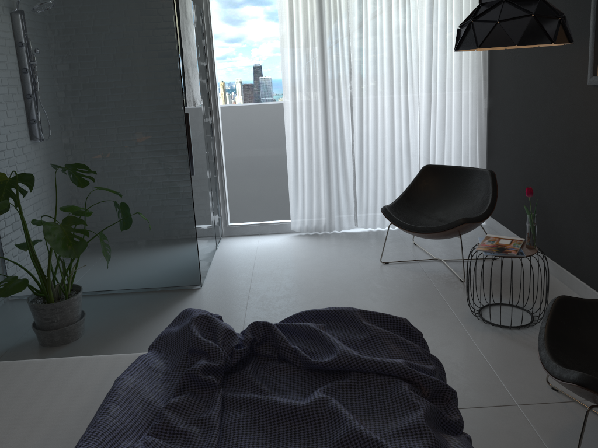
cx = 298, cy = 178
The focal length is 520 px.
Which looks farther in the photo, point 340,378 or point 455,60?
point 455,60

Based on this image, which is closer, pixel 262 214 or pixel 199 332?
pixel 199 332

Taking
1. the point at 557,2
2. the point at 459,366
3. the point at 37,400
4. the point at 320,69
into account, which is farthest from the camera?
the point at 320,69

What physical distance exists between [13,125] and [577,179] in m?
3.73

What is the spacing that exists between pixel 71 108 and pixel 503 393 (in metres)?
3.09

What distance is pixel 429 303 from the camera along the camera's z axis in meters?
3.31

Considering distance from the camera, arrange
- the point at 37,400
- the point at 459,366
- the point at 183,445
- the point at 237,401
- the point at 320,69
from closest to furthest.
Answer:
the point at 183,445, the point at 237,401, the point at 37,400, the point at 459,366, the point at 320,69

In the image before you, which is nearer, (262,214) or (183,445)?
(183,445)

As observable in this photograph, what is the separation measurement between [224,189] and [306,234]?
2.89 ft

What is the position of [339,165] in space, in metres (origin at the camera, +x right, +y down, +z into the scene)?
(0.37, -0.11, 4.79)

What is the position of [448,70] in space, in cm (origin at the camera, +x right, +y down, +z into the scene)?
(134, -97, 462)

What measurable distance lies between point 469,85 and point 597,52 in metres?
1.69

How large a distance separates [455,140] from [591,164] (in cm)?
170

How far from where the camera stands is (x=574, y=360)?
2.05 meters

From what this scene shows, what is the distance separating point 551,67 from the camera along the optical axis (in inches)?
138

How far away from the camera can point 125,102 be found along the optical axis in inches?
137

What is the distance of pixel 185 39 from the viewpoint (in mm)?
3661

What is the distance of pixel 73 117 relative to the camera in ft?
11.5

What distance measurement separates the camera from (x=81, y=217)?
364 centimetres

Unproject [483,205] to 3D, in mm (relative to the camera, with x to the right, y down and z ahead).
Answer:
(1380, 203, 3865)

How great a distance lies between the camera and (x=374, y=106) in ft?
15.2

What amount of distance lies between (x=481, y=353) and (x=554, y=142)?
5.32 ft

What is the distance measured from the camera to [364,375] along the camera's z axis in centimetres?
157
